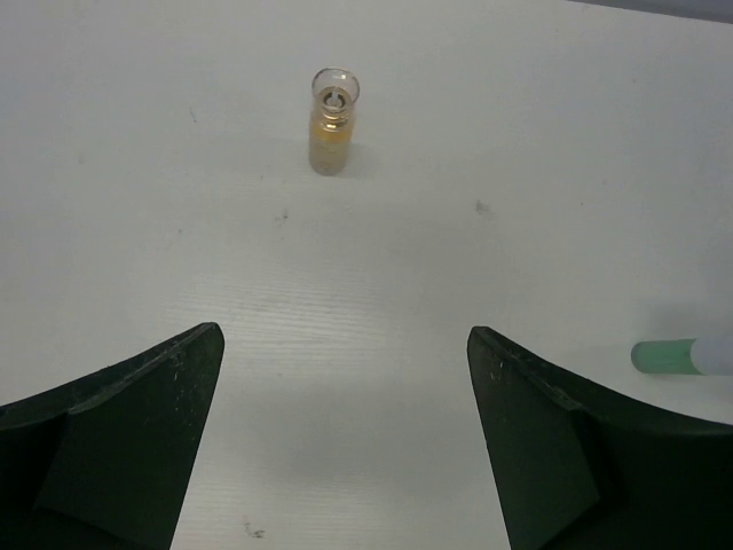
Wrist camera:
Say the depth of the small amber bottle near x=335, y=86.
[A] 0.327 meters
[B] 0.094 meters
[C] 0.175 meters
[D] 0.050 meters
A
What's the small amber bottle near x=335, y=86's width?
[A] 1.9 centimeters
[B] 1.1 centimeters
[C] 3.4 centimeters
C
